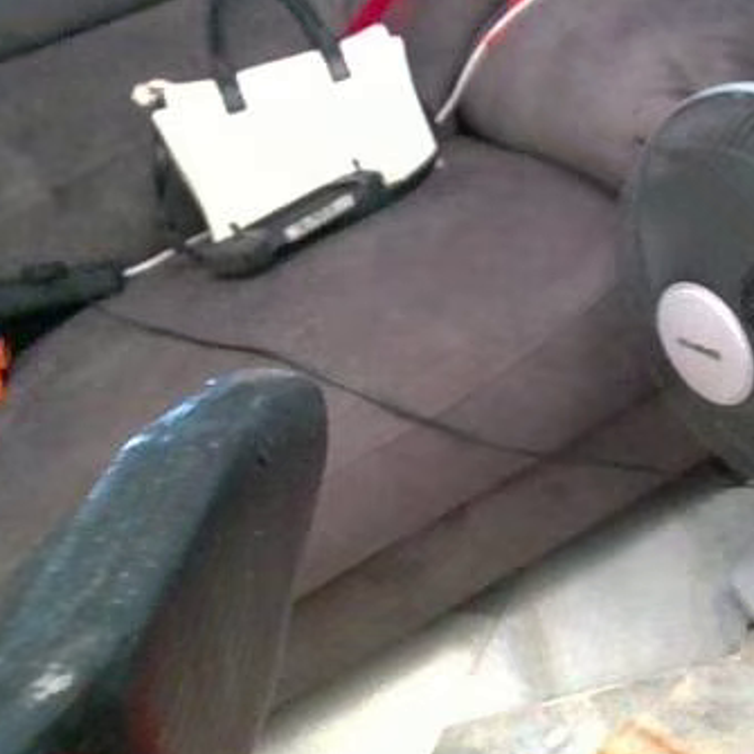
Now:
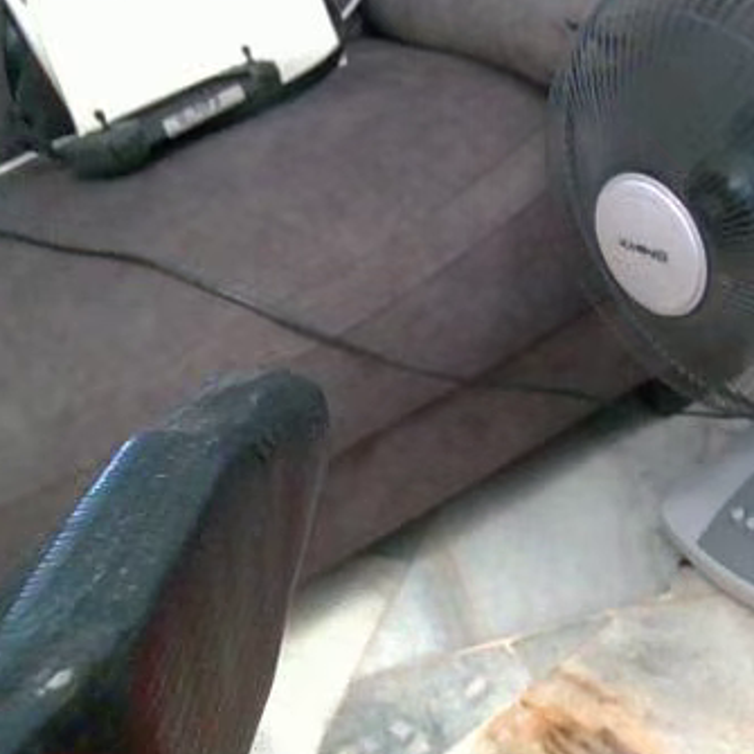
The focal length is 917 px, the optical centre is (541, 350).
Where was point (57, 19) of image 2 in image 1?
[198, 139]
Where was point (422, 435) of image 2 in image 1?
[508, 503]
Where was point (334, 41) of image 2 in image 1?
[431, 147]
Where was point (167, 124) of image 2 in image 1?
[289, 231]
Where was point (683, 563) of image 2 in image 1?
[751, 626]
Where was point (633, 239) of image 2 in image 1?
[690, 339]
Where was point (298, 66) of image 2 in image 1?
[400, 172]
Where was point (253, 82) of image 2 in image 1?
[361, 190]
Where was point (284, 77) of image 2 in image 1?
[388, 183]
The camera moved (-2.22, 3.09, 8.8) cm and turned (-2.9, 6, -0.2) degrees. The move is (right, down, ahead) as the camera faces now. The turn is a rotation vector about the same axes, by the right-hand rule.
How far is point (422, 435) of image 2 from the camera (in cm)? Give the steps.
Same point in image 1: (508, 503)
Lens distortion: small
Corrected for the turn = (508, 503) rotated by (2.9, -6, 0.2) degrees = (411, 457)
Shift in y = 457 - 435 = 22 px
Pixels from centre = 457 - 350 = 107 px
Depth = (focal length * move down - pixels from centre * move ahead) / shift = (917 * 3.09 - 107 * 8.8) / 22 = (2833.53 - 941.6) / 22 = 1891.93 / 22 = 86.0 cm
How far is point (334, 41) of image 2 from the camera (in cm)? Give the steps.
Same point in image 1: (431, 147)
Lens distortion: small
Corrected for the turn = (431, 147) rotated by (2.9, -6, 0.2) degrees = (331, 93)
Shift in y = 93 - 41 = 52 px
Pixels from centre = 93 - 350 = -257 px
Depth = (focal length * move down - pixels from centre * move ahead) / shift = (917 * 3.09 - (-257) * 8.8) / 52 = (2833.53 - (-2261.6)) / 52 = 5095.13 / 52 = 98.0 cm
